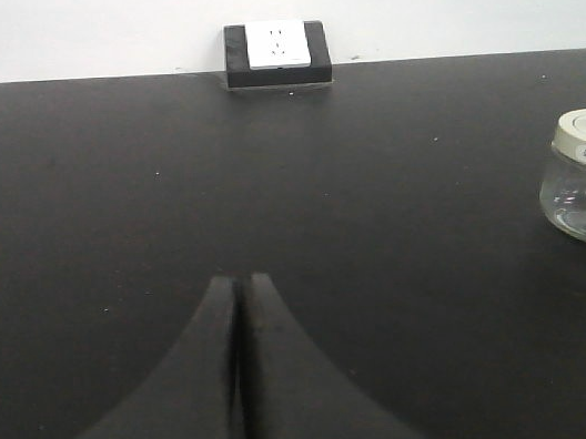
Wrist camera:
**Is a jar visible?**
Yes

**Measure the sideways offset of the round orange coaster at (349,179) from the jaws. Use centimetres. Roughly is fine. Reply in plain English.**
This photo doesn't show any round orange coaster.

